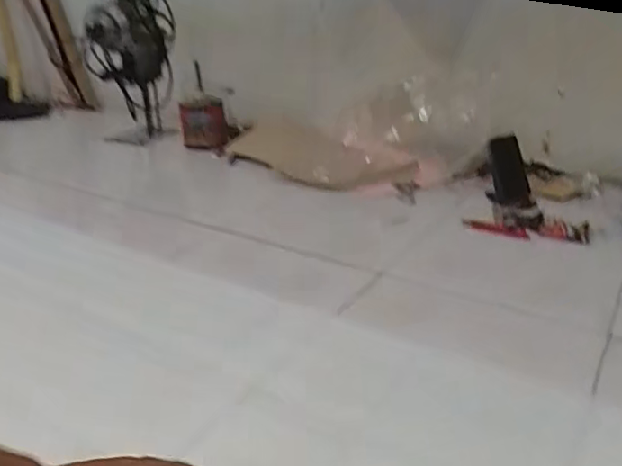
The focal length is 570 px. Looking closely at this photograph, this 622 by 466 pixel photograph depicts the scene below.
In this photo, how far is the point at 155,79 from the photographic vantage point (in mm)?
2130

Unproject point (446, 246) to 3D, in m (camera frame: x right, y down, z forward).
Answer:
(0.278, 0.027, 1.162)

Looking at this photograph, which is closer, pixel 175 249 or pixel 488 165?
pixel 175 249

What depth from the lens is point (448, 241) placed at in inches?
46.16

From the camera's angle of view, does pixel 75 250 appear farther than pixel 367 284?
Yes

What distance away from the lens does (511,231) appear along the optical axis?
123.7 centimetres

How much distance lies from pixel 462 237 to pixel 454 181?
39.8 cm

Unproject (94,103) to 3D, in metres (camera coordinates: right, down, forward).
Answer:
(-0.927, -0.556, 2.438)

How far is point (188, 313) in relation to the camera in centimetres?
101.8

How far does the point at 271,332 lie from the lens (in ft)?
3.01

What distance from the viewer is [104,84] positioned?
216.8cm

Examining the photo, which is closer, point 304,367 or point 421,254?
point 304,367

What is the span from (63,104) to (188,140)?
0.97 metres

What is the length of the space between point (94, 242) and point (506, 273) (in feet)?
2.81

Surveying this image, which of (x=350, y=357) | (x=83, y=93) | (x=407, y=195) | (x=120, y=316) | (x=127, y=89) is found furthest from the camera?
(x=83, y=93)

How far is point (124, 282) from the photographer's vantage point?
111.6 cm

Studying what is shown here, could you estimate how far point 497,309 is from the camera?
0.93 meters

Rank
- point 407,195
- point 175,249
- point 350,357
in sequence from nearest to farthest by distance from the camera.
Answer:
1. point 350,357
2. point 175,249
3. point 407,195

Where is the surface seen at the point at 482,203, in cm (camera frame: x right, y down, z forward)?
(43.7, -7.5, 144.1)

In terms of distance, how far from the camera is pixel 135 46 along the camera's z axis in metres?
2.03

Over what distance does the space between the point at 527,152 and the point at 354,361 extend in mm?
966

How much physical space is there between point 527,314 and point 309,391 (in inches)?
14.99

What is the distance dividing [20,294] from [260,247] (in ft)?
1.57
